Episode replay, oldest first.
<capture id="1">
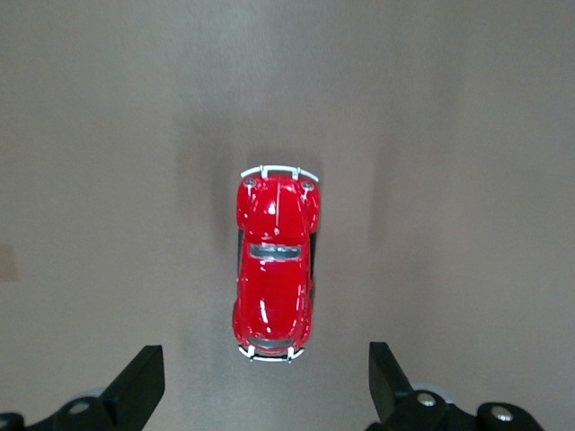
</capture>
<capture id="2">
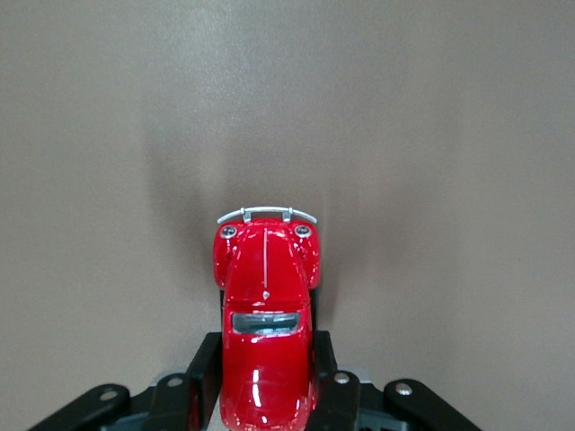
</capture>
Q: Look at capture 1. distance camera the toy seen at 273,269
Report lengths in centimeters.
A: 18.0 cm.
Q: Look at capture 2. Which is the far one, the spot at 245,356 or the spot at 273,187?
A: The spot at 273,187.
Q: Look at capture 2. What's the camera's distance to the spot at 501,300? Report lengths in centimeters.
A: 17.4 cm.
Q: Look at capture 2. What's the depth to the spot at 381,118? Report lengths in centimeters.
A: 15.8 cm.
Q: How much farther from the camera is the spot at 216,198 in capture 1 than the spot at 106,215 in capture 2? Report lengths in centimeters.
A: 4.6 cm.
